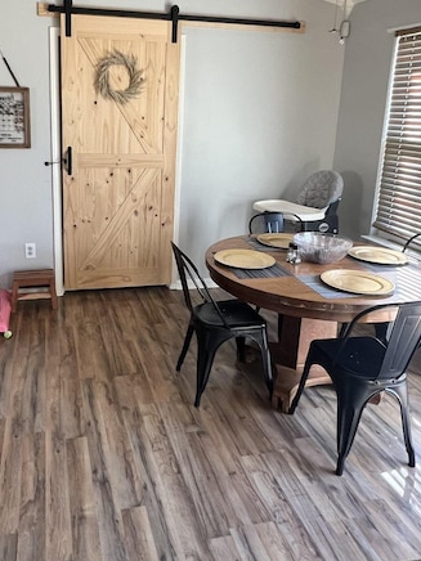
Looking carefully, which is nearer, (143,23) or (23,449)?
(23,449)

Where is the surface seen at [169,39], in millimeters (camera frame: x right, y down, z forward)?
(-326, -1916, 3399)

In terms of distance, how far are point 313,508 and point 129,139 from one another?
9.02 feet

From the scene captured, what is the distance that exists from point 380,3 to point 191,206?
2.18 m

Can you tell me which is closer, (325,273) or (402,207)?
(325,273)

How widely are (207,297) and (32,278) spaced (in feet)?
5.46

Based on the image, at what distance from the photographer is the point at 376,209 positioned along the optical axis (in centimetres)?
389

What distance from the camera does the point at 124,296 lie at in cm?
391

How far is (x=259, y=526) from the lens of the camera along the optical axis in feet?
6.35

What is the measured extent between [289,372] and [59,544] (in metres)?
1.41

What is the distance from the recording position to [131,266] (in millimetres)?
3964

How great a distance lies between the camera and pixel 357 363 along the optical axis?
2.25 m

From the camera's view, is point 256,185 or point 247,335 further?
point 256,185

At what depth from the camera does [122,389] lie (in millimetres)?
2671

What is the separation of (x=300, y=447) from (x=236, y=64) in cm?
293

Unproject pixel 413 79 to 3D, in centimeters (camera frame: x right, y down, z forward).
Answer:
(145, -148, 338)

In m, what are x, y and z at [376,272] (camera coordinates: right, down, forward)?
(0.85, -0.07, 2.56)

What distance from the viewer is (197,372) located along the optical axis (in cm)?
260

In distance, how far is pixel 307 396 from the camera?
2.82 metres

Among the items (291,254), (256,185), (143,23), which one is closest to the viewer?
(291,254)

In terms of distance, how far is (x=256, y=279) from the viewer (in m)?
2.31

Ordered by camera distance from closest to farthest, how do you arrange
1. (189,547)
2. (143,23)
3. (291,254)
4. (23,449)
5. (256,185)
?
(189,547) → (23,449) → (291,254) → (143,23) → (256,185)

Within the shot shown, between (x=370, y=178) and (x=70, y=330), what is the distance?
2665mm
